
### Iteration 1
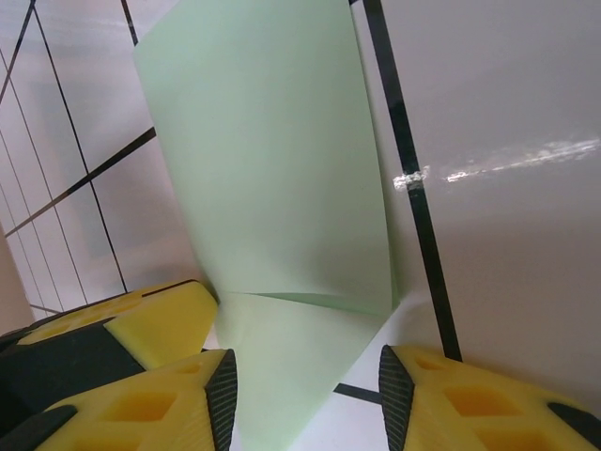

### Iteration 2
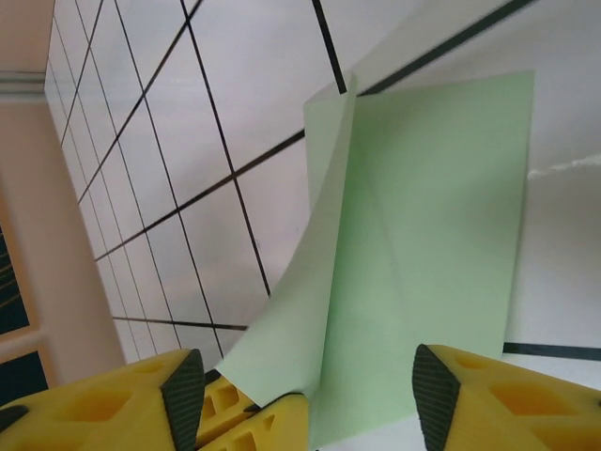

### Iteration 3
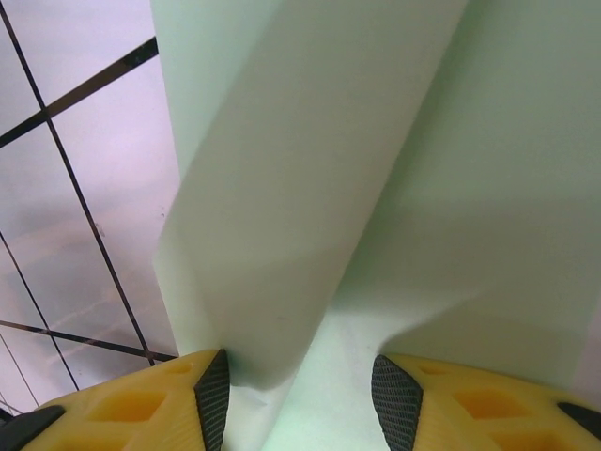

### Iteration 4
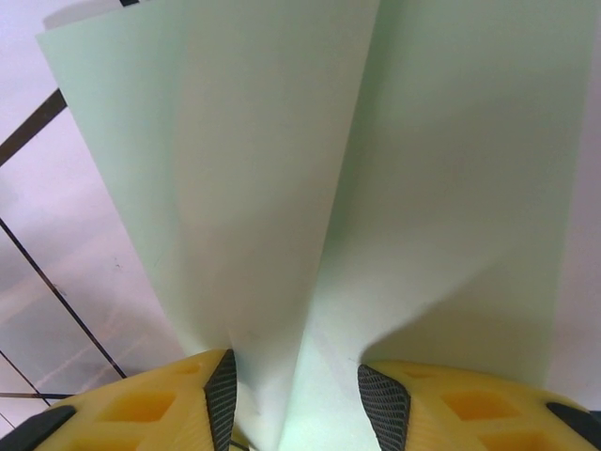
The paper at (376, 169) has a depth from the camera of 5.8 cm.
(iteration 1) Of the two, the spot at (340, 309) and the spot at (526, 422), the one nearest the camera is the spot at (526, 422).
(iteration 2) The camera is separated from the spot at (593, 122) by 9.3 cm.
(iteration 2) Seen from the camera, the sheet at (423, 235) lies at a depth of 13.8 cm.
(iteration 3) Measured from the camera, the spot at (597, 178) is 5.5 cm away.
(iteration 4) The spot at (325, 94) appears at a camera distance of 5.6 cm.
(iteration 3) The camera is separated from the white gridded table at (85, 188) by 13.4 cm.
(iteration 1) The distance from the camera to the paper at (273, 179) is 11.0 cm.
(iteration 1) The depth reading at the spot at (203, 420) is 6.8 cm.
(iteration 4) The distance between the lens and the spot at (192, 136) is 6.9 cm.
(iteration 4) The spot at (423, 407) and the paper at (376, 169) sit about 4.1 cm from each other.
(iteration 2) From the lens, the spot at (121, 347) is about 63.1 cm away.
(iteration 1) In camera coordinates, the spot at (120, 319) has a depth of 11.9 cm.
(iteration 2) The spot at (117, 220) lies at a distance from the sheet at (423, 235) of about 41.6 cm.
